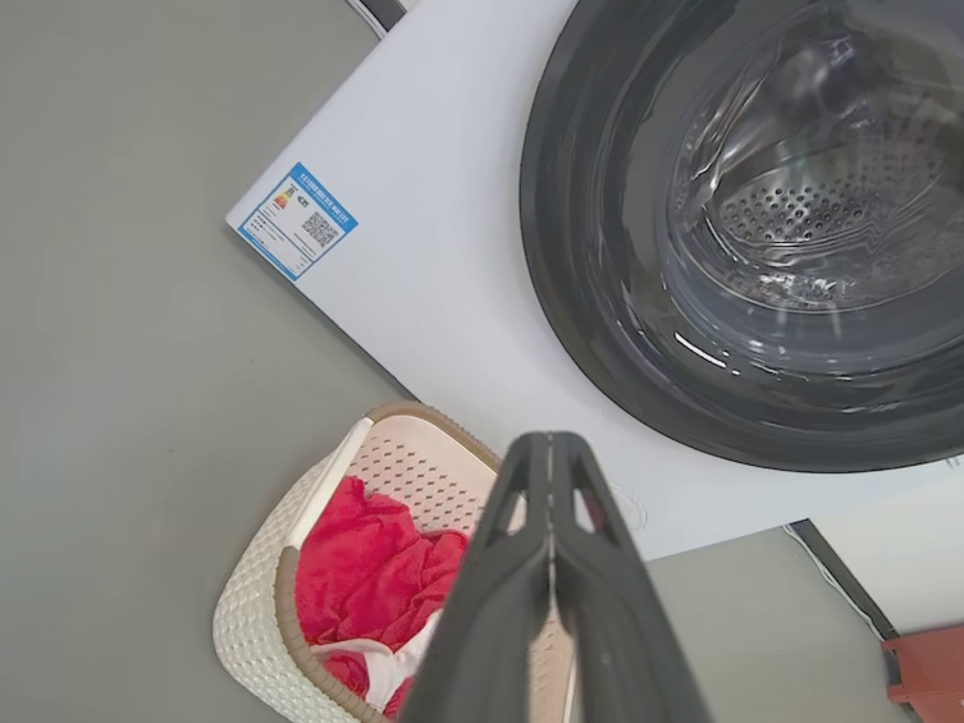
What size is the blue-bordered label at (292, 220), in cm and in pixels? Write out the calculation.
True span ≈ 7.7 cm
Edges: (268, 196), (326, 254)
Span in pixels = √((326 − 268)² + (254 − 196)²) = 82 px
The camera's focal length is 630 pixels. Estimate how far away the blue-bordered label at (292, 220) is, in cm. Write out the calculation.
Depth = focal length × true span / span in pixels = 630 × 7.7 / 82 = 59.2 cm
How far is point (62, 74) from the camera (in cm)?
54.7
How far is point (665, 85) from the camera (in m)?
0.439
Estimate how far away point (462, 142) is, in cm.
53.3
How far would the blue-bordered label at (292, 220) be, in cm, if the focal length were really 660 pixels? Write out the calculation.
Depth = focal length × true span / span in pixels = 660 × 7.7 / 82 = 62.0 cm
